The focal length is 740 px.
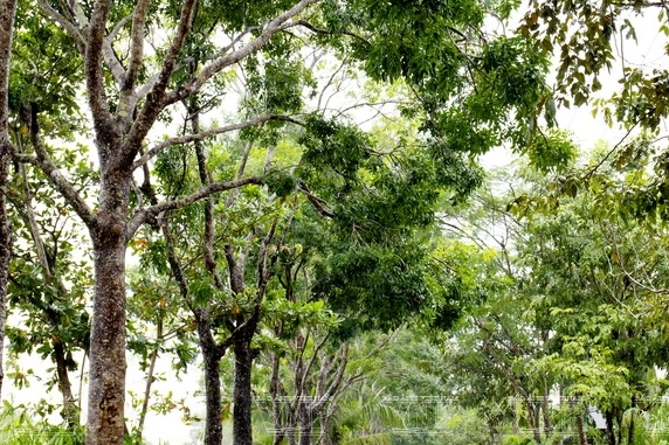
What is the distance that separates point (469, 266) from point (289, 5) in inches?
266

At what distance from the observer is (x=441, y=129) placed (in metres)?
10.7

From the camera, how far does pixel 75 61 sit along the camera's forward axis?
38.3 feet

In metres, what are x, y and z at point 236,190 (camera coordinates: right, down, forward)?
(-2.07, -0.67, 16.10)

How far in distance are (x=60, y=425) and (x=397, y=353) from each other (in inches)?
688

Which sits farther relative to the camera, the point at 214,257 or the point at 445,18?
the point at 214,257

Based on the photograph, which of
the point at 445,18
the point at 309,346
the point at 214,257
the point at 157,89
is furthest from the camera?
the point at 309,346

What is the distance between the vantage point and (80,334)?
1143 centimetres

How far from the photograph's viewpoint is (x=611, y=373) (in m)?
15.9

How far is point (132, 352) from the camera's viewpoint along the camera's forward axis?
484 inches

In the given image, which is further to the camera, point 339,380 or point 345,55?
point 339,380

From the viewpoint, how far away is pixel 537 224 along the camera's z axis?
58.1 feet

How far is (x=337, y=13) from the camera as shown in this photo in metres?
10.9

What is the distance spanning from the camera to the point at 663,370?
59.1 ft

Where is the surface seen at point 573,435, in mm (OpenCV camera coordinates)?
(7332, 6535, 22085)

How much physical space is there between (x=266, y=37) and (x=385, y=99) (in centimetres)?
680

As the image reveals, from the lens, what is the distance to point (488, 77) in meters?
8.04

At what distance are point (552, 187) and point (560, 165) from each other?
149cm

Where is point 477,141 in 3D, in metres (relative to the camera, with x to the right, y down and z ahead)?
(1.89, -1.06, 9.67)

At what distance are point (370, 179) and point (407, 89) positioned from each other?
2.28 m

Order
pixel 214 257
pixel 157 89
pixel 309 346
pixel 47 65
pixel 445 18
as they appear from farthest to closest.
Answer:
pixel 309 346 > pixel 214 257 > pixel 47 65 > pixel 157 89 > pixel 445 18

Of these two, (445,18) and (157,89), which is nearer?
(445,18)

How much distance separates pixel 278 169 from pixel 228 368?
18.3m
